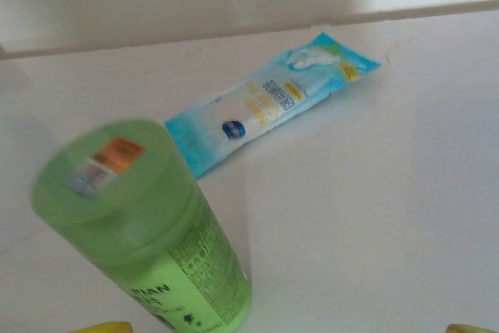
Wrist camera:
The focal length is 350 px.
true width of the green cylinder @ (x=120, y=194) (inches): 1.8
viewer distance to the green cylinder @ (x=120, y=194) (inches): 4.1
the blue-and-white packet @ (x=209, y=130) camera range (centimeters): 28.8
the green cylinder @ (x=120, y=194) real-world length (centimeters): 11.0
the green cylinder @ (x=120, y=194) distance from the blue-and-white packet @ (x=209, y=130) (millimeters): 194
